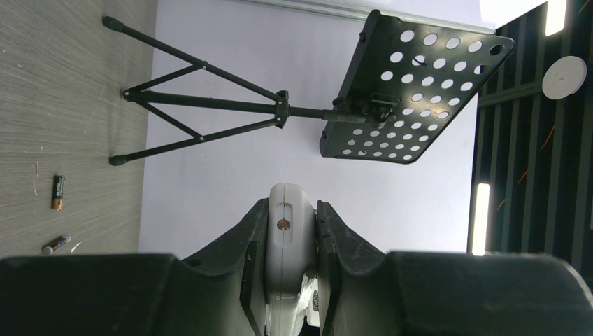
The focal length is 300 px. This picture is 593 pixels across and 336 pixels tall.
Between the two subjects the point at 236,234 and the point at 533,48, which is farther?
the point at 533,48

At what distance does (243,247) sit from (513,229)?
8.351 ft

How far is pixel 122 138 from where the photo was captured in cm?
57.1

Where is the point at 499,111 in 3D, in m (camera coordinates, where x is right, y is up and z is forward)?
(1.533, 0.431, 2.259)

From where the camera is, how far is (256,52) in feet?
2.60

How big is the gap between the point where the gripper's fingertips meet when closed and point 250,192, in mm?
657

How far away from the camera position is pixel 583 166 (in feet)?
5.50

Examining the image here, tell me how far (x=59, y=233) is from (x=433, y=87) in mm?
676

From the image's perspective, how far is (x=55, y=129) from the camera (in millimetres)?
368

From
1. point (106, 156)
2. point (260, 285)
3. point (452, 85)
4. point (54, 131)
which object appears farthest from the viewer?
point (452, 85)

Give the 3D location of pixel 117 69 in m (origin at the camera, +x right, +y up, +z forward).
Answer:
(-0.316, 0.174, 0.527)

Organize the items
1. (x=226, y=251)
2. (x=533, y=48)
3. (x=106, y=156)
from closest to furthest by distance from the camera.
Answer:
(x=226, y=251) < (x=106, y=156) < (x=533, y=48)

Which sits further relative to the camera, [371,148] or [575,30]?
[575,30]

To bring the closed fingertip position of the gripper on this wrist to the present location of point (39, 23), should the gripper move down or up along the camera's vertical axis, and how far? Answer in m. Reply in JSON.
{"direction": "up", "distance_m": 0.178}

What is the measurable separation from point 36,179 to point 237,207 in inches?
18.83

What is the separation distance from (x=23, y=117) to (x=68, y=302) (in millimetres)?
393

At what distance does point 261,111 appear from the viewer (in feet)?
1.95

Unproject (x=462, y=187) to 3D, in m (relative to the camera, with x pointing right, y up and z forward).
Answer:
(0.505, -0.058, 0.913)

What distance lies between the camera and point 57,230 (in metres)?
0.39

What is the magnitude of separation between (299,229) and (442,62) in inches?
22.22

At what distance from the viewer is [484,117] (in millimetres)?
2418

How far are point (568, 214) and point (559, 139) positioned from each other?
1.466ft

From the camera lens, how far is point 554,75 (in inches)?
69.45

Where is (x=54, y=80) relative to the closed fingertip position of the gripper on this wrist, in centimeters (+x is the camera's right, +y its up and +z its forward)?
(-28.8, 12.5, 21.0)

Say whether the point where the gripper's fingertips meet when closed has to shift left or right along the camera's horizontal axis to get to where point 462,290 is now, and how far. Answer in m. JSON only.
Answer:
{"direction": "right", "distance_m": 0.021}

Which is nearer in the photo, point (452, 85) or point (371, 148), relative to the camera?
point (452, 85)

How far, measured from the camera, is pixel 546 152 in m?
1.93
